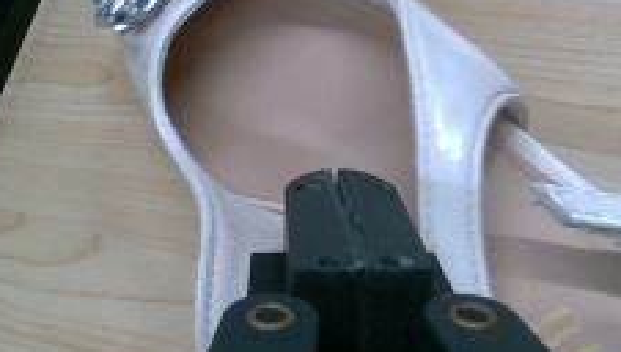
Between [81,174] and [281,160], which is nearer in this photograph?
[281,160]

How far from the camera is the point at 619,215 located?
113mm

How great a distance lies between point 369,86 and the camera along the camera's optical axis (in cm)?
17.6

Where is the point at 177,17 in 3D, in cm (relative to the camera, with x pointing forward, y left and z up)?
(16.7, 3.8, 4.4)

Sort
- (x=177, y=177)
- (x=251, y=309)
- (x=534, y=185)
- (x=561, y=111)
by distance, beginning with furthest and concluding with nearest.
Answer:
(x=177, y=177), (x=561, y=111), (x=534, y=185), (x=251, y=309)

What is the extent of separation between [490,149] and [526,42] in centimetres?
3.7

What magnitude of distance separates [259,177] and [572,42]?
98 millimetres

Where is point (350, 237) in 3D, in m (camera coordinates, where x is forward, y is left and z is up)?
(0.089, -0.006, -0.009)

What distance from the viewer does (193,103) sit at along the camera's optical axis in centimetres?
18.9

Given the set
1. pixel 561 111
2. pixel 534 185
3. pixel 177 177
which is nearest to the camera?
pixel 534 185

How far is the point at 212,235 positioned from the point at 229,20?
0.232 feet

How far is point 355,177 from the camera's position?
12.0 cm

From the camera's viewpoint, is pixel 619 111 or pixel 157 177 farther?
pixel 157 177

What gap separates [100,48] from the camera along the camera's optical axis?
21.9 centimetres

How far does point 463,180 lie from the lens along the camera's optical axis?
0.414 feet

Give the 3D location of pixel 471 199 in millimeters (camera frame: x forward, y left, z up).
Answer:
(125, -33, -5)

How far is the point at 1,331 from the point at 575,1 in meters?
0.203

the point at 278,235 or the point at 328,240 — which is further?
the point at 278,235

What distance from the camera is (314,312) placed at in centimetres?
7.4

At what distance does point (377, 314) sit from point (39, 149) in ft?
0.556

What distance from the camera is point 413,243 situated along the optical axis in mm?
86

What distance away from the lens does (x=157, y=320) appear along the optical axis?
0.174 m
